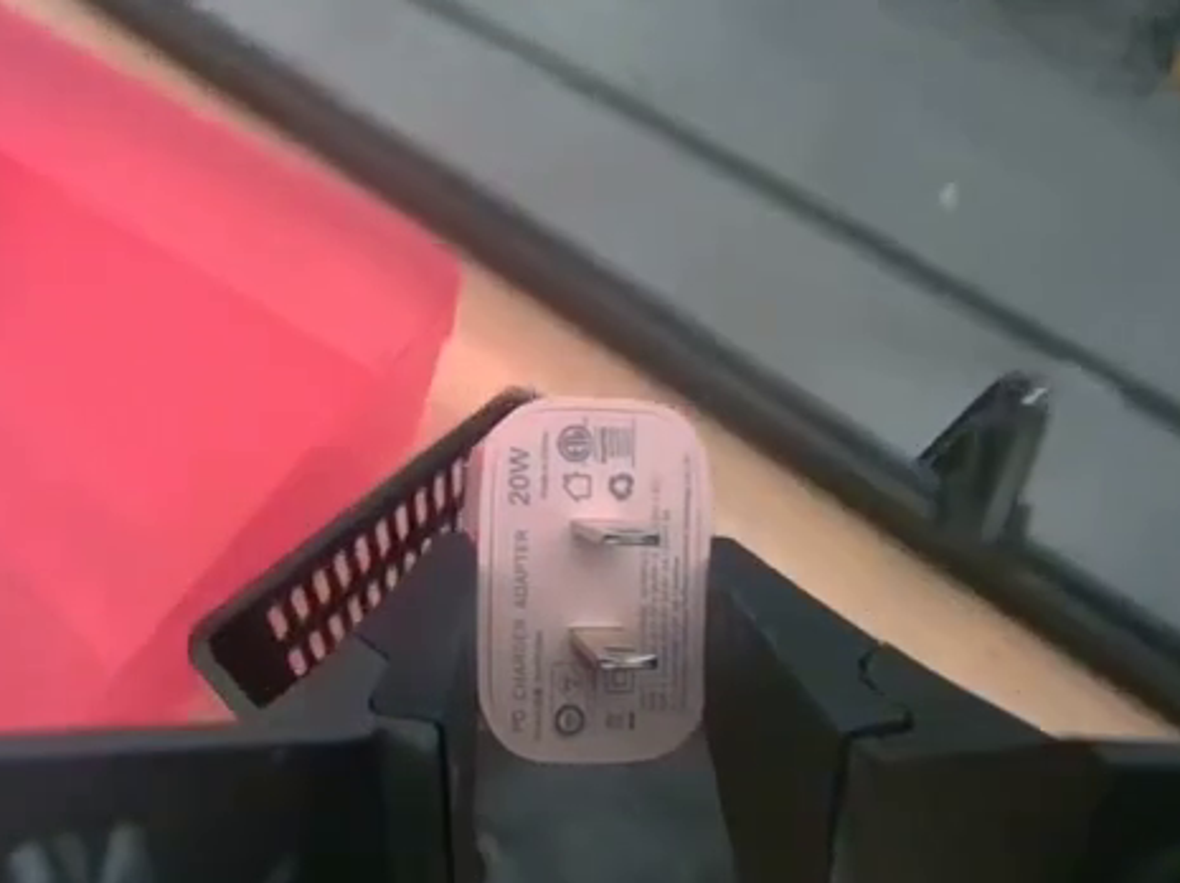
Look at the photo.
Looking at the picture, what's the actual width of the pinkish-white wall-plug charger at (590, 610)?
Around 27 millimeters.
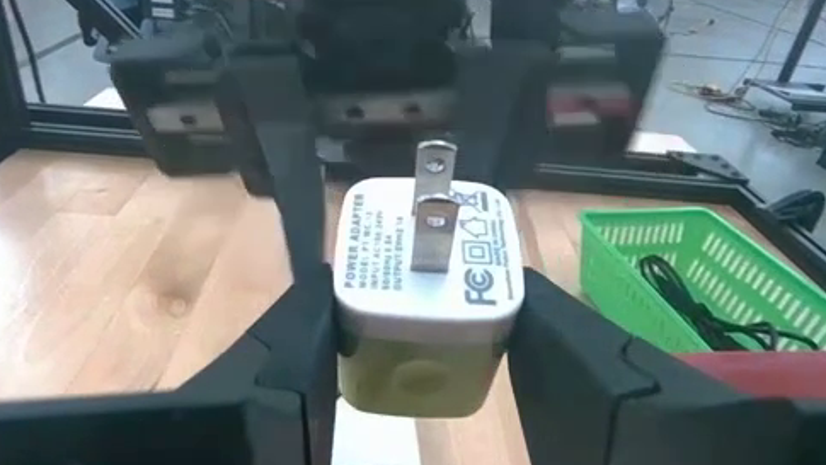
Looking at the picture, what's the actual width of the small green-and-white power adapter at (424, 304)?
Around 31 millimeters.
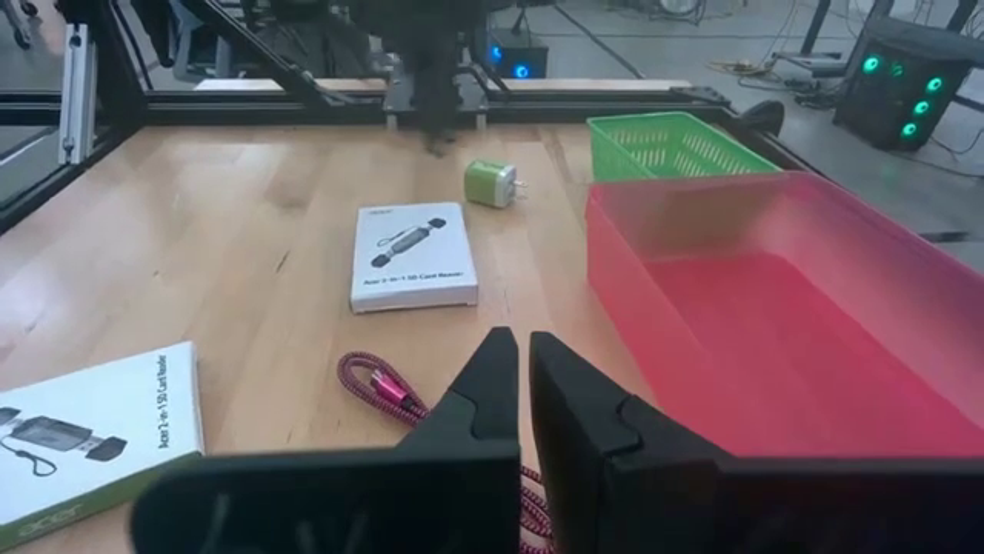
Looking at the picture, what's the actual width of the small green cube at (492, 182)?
Around 47 millimeters.
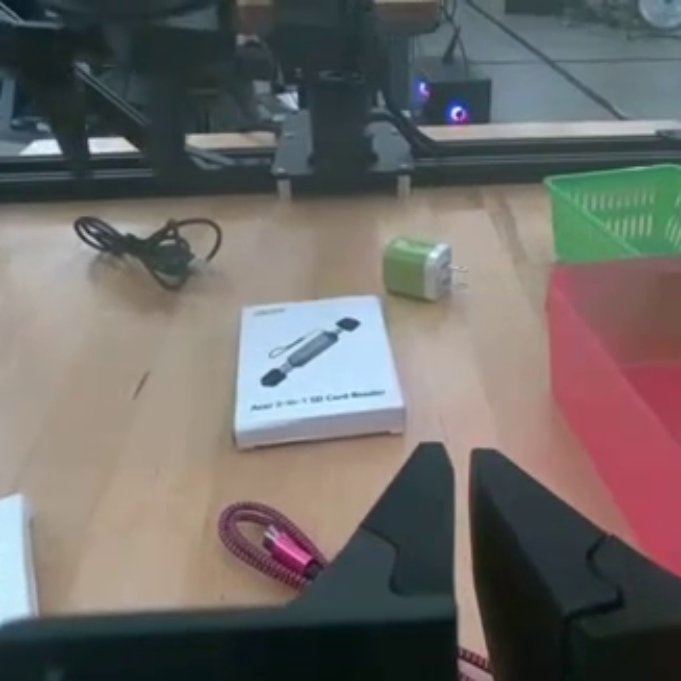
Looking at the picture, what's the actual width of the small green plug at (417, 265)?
Around 44 millimeters.
